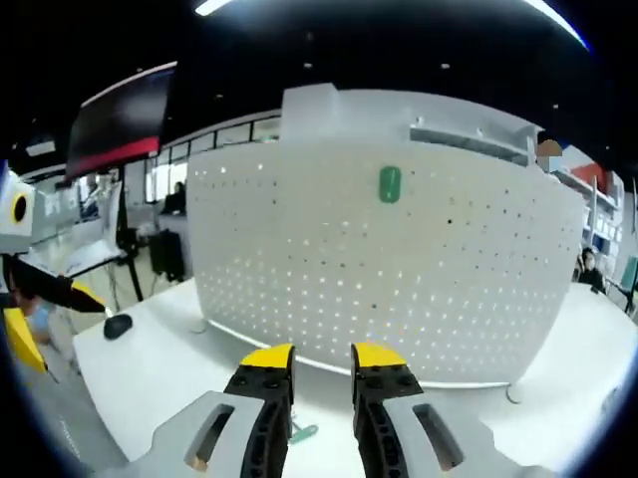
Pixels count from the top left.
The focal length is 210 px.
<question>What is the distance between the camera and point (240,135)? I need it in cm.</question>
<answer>Around 358 cm.</answer>
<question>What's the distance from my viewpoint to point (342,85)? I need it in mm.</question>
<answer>Roughly 2309 mm from the viewpoint.</answer>
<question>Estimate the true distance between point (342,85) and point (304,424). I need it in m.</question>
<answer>Best guess: 3.28 m.</answer>
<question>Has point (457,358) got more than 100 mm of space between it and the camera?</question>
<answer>yes</answer>
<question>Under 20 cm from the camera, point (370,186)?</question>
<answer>no</answer>
